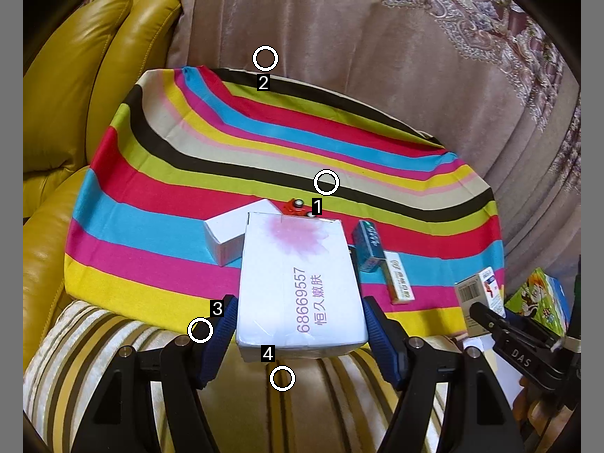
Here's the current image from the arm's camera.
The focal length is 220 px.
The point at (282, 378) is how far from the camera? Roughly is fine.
13 cm.

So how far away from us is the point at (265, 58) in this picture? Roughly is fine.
42 cm.

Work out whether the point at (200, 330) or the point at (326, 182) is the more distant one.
The point at (326, 182).

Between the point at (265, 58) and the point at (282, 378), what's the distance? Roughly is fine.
66 cm.

